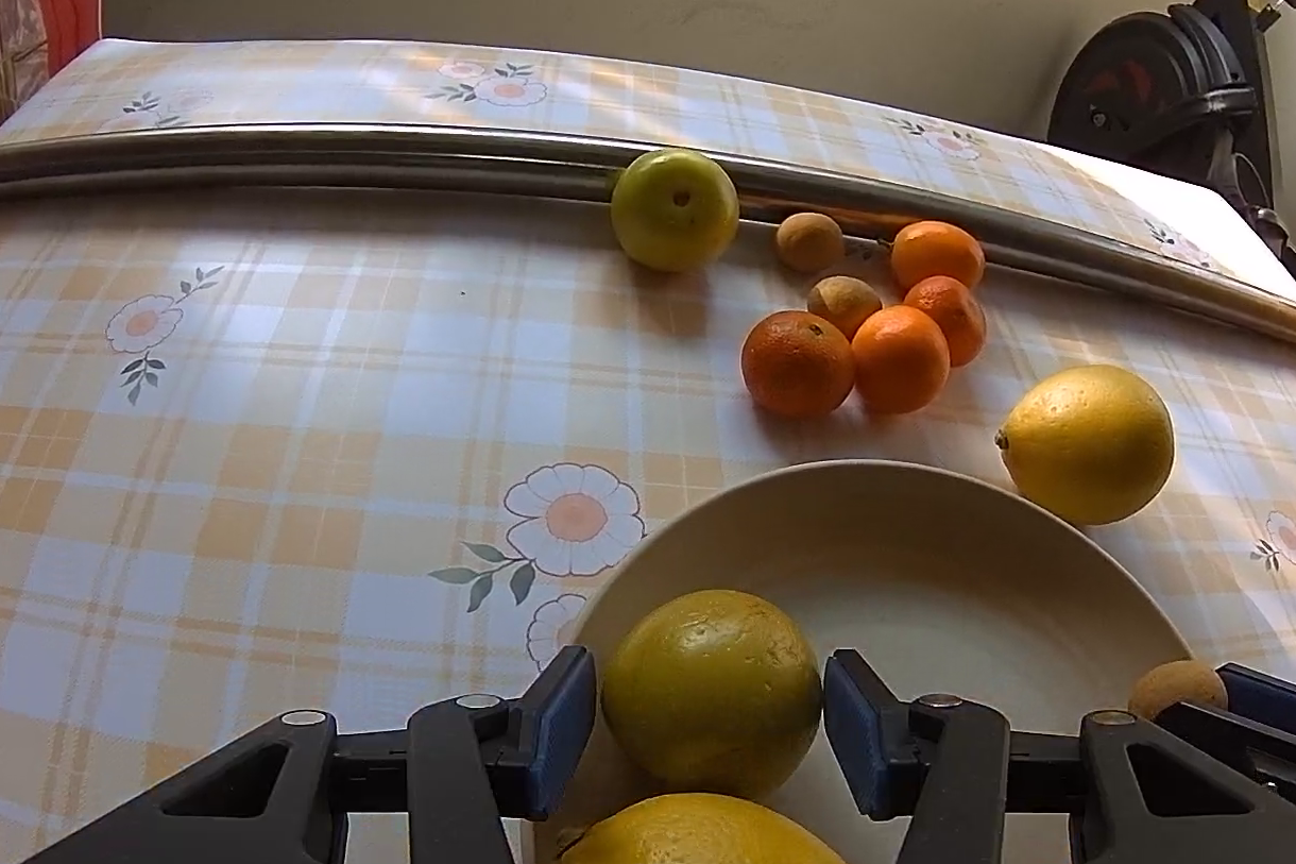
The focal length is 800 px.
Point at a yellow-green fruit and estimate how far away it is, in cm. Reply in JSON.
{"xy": [709, 692], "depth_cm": 14.0}
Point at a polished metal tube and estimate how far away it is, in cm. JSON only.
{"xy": [207, 155], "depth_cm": 26.6}
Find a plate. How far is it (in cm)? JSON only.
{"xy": [969, 592], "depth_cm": 23.0}
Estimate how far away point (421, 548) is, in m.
0.207
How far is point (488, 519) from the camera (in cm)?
21.7
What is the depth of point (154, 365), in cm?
22.1
